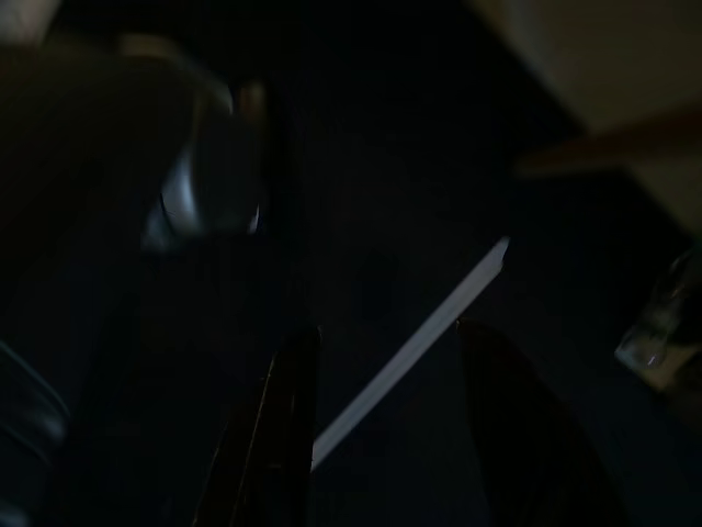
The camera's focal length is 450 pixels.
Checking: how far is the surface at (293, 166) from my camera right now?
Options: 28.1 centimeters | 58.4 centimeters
58.4 centimeters
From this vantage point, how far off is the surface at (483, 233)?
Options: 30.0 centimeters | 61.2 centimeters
61.2 centimeters
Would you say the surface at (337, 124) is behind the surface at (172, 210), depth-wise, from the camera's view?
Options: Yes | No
Yes
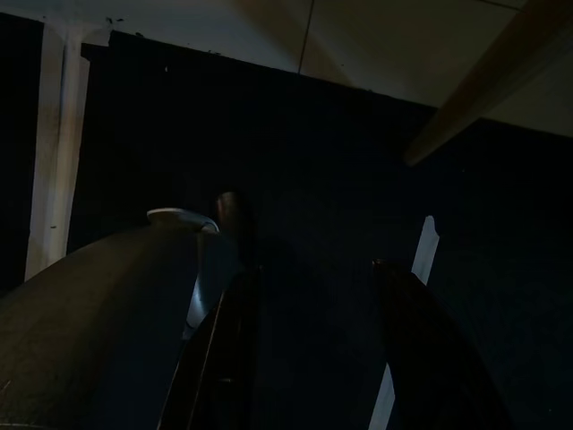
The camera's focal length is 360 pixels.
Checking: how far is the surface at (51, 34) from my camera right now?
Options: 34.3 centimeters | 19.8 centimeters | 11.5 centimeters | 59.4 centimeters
59.4 centimeters
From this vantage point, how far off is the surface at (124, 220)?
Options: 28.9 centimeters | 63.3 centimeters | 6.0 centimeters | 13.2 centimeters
63.3 centimeters
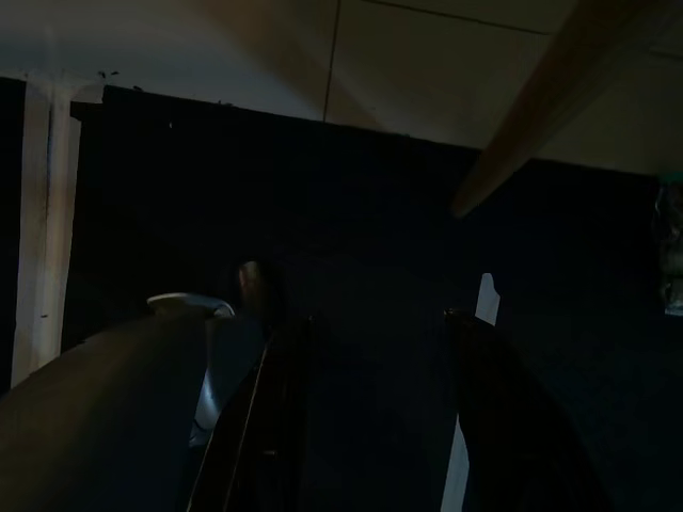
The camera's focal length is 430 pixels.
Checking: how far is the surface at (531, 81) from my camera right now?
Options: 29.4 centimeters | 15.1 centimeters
29.4 centimeters
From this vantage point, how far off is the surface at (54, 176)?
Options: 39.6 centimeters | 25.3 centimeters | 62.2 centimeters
62.2 centimeters
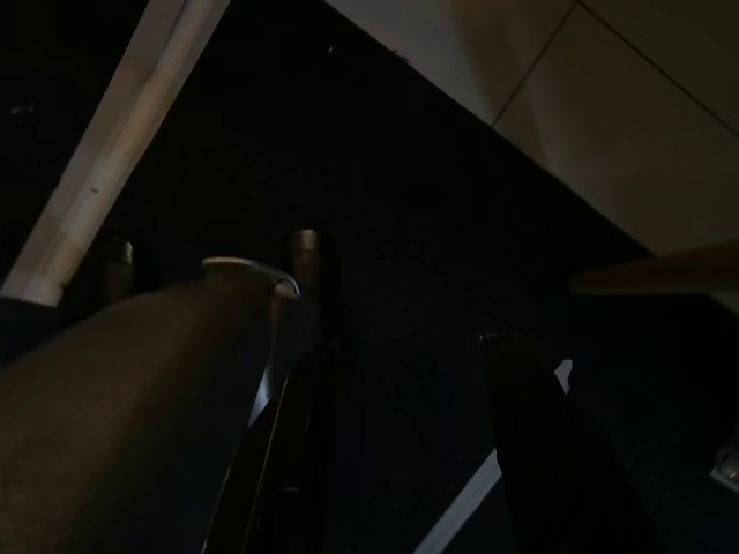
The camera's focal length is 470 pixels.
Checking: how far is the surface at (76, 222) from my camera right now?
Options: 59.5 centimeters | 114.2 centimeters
59.5 centimeters
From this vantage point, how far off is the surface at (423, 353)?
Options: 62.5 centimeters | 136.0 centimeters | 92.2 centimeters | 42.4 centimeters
62.5 centimeters
